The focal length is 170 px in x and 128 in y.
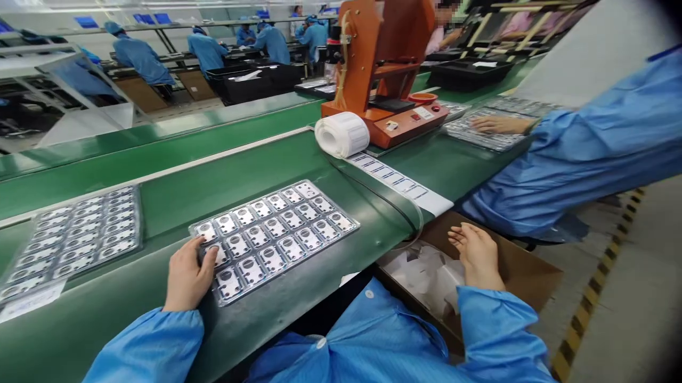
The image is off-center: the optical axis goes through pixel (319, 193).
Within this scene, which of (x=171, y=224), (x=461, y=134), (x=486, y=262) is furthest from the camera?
(x=461, y=134)

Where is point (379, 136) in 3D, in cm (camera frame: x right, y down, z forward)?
(19.1, -24.0, 54.1)

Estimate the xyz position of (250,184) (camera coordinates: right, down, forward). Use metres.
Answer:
(-0.210, -0.036, 0.519)

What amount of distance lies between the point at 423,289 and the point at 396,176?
0.627 m

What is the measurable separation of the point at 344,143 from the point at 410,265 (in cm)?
72.5

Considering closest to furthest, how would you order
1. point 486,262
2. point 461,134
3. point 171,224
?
1. point 486,262
2. point 171,224
3. point 461,134

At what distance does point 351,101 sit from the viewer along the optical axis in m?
0.568

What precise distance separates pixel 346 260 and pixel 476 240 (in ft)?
0.896

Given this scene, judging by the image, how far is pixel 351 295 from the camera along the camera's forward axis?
37.2 centimetres

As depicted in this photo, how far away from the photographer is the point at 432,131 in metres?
0.660

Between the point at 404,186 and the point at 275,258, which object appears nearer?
the point at 275,258

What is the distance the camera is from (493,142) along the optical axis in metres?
0.571

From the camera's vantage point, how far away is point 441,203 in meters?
0.439

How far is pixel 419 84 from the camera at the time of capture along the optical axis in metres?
1.183

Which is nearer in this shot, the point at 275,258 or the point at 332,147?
the point at 275,258

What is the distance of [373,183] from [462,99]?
134.4cm

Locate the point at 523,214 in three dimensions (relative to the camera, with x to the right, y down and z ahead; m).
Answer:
(0.741, 0.104, 0.615)

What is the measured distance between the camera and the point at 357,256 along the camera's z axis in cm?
35.0

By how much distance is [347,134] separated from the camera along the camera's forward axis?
1.575 ft

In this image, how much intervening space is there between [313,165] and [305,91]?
3.220 ft

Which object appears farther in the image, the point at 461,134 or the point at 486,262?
the point at 461,134

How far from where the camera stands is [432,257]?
0.779 metres

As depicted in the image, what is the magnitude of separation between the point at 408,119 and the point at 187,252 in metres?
0.751
